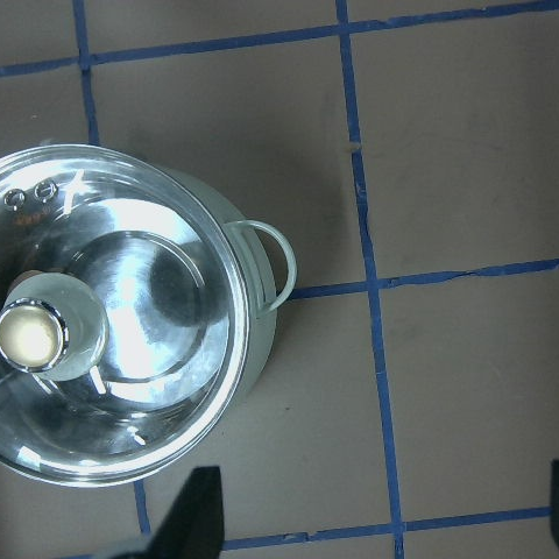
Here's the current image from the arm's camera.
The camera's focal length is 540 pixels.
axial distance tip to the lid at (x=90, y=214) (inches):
12
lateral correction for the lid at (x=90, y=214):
left
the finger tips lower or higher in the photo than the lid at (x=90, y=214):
lower
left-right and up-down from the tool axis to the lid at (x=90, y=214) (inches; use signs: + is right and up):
-9, 3
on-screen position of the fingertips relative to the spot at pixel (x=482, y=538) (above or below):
above
